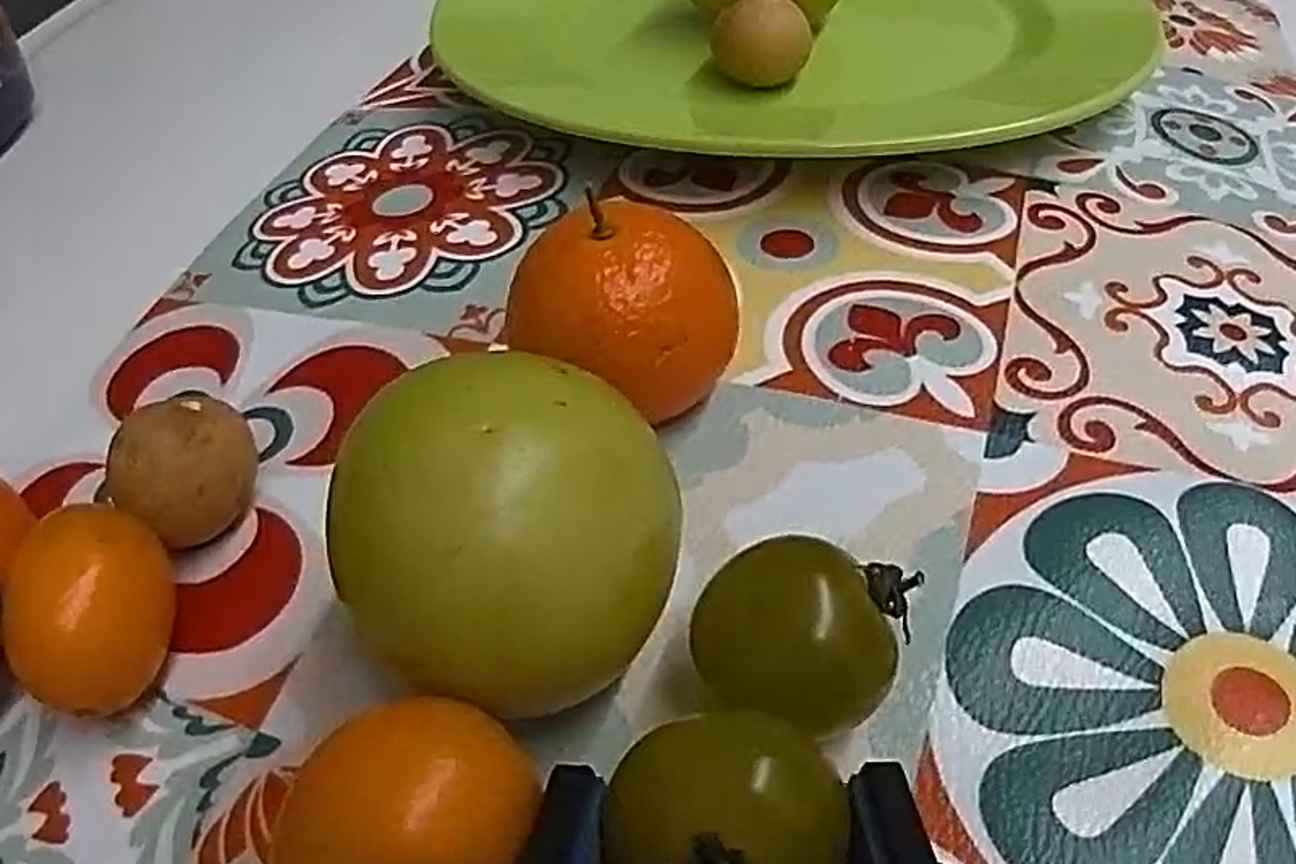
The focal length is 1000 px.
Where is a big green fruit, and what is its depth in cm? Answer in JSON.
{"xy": [499, 510], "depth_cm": 11.5}
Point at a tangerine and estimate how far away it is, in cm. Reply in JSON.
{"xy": [625, 290], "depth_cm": 15.8}
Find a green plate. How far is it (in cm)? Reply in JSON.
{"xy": [974, 20], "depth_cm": 27.7}
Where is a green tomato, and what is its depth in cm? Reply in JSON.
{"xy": [724, 816], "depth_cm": 10.8}
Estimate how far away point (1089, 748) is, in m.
0.137
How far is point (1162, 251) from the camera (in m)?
0.211
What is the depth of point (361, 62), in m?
0.295
